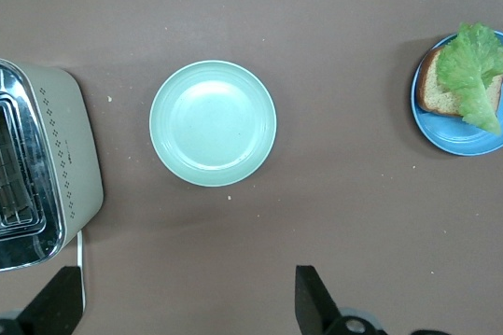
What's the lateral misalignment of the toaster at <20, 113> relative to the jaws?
Left by 20.8cm.
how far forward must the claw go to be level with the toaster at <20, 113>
24.8cm.
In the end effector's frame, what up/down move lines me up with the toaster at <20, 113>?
Up by 6.7cm.
